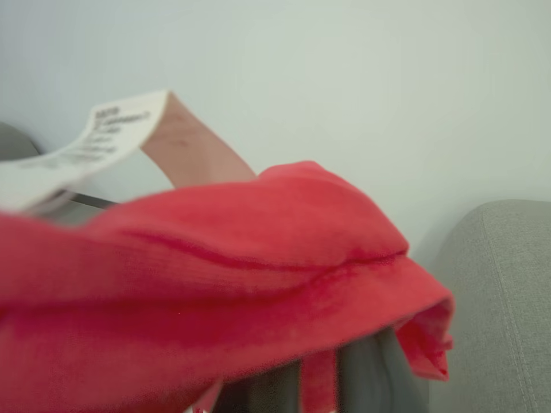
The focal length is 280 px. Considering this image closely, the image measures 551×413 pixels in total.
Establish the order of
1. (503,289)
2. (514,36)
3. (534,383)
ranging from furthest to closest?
(514,36), (503,289), (534,383)

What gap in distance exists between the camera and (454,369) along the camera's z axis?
29.3 cm

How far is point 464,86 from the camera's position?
0.40 metres

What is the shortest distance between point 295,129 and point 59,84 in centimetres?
70.3

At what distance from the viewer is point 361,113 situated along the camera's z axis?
0.49m

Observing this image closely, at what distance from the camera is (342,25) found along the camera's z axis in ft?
1.41

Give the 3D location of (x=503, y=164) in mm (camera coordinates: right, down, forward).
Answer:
(384, -70, 431)

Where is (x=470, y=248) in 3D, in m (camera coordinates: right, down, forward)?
(0.277, 0.059, 0.372)

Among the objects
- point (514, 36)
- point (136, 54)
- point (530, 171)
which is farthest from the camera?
point (136, 54)

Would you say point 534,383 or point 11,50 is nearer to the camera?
point 534,383

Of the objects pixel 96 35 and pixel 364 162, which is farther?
pixel 96 35

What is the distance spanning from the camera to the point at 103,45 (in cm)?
67.3

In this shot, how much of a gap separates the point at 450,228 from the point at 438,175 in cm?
12.5

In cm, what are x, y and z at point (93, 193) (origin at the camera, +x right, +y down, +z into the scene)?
(-64.7, -4.7, 106.5)

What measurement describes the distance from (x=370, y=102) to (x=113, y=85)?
2.065 feet

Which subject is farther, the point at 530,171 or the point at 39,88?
the point at 39,88

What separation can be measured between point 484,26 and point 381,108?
17.9 cm

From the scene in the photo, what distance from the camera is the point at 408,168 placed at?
0.51 meters

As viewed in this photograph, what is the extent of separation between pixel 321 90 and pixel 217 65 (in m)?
0.22

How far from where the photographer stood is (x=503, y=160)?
0.43m

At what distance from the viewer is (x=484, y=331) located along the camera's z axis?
273 mm

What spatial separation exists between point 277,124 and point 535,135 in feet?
1.47

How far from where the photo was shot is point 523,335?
234 mm
